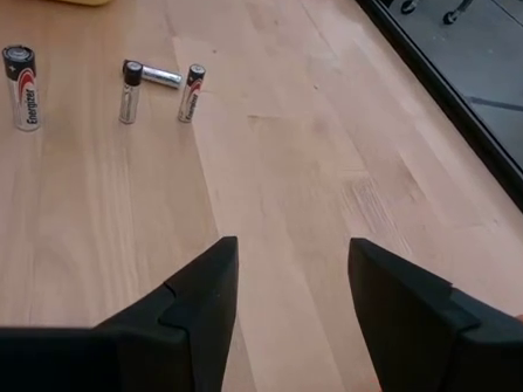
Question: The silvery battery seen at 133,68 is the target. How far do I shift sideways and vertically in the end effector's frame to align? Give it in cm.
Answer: It's 8.2 centimetres to the left and 4.1 centimetres up in the gripper's frame.

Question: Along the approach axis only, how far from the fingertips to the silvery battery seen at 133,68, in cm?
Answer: 12.6 centimetres or so.

